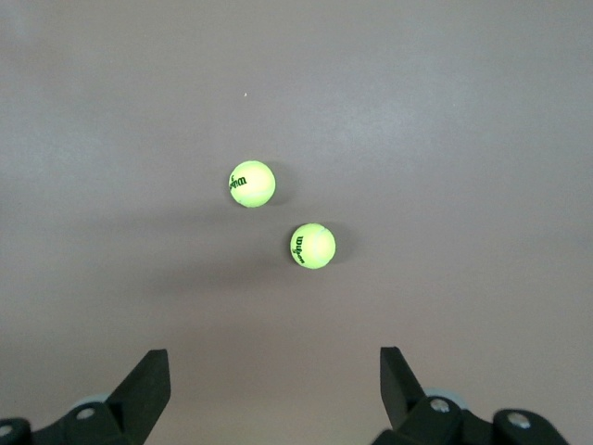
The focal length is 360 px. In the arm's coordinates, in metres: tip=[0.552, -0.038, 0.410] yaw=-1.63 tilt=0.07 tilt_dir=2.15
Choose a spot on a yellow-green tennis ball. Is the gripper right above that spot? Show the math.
Yellow-green tennis ball: at (252, 183)
Where the gripper would land: (304, 220)
Offset right in the picture: about -0.070 m
Offset up in the picture: about 0.062 m
Picture right, in the arm's axes = (cos(yaw), sin(yaw)) = (cos(-1.63), sin(-1.63)) = (-0.059, -0.998)
Picture up, in the arm's axes = (-sin(yaw), cos(yaw)) = (0.998, -0.059)
Move = offset right * picture right + offset up * picture up = -0.070 * (-0.059, -0.998) + 0.062 * (0.998, -0.059) = (0.066, 0.066) m
Target = tip + move = (0.552, -0.038) + (0.066, 0.066) = (0.618, 0.028) m
Length of the move = sqrt(0.066^2 + 0.066^2) = 0.093 m
Lined up (within 0.02 m)? 0.093 >= 0.02, so no
